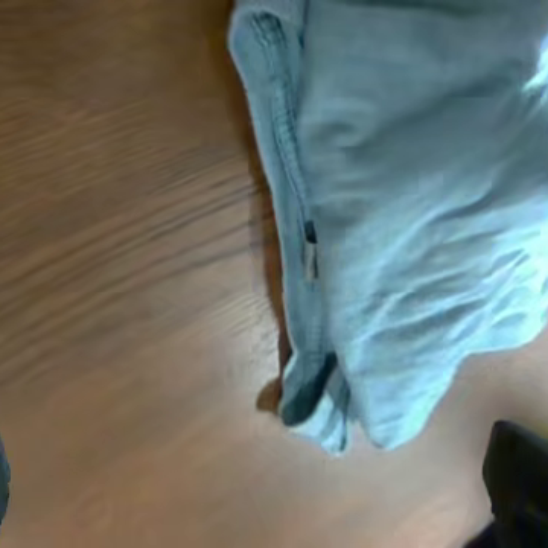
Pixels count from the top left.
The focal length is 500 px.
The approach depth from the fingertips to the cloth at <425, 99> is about 5.1 in.
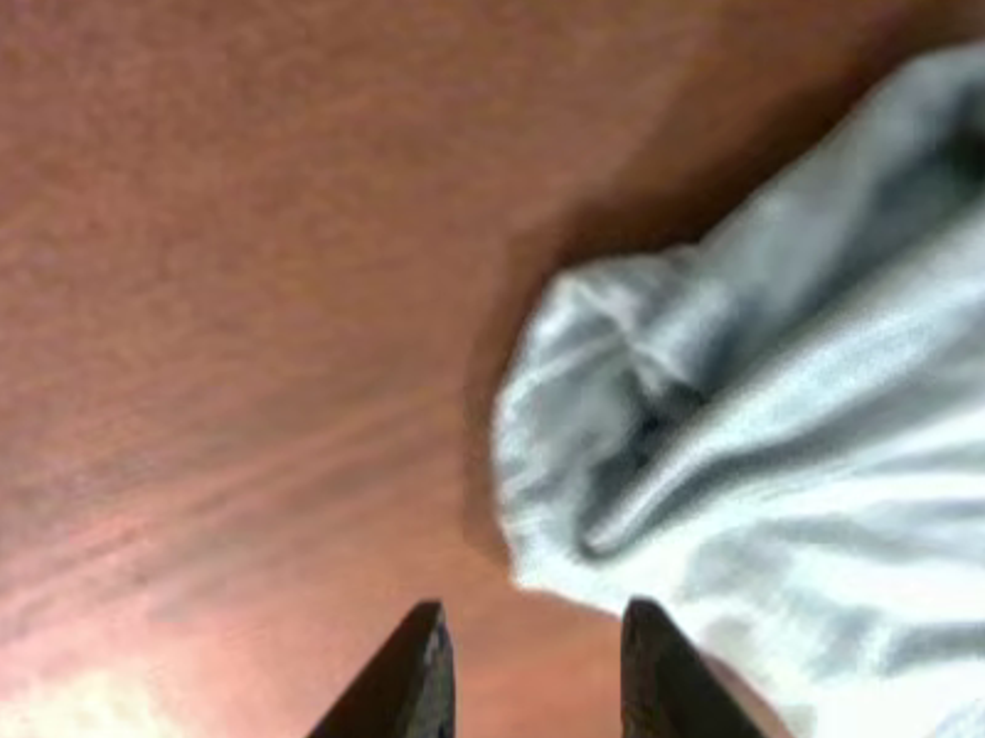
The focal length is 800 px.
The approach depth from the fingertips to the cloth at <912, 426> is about 4.1 in.
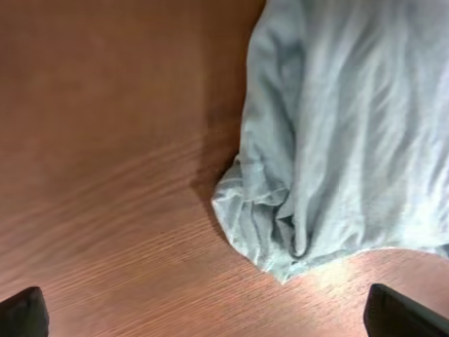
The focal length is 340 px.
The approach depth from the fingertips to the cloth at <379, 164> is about 4.6 in.
